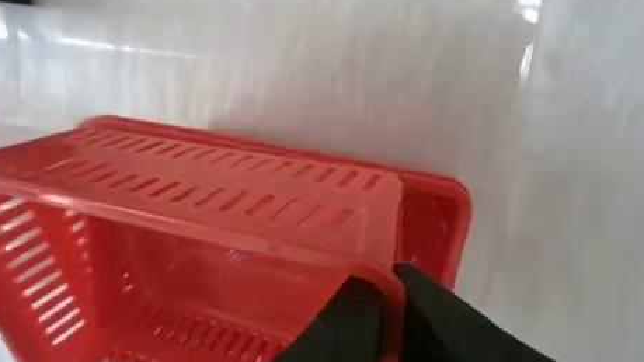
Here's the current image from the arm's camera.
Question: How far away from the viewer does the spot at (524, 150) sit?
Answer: Depth: 20.2 cm.

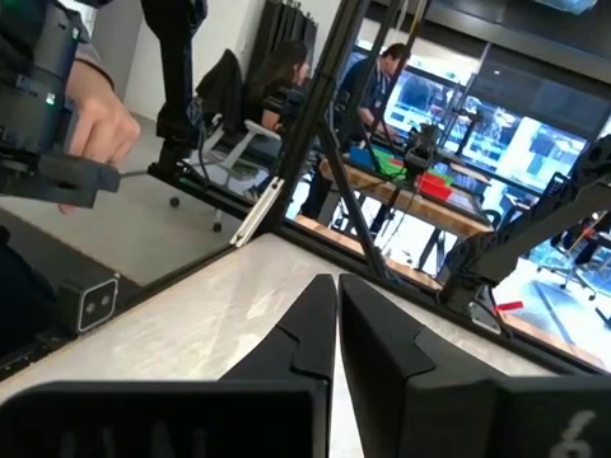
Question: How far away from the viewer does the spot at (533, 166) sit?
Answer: Depth: 423.8 cm.

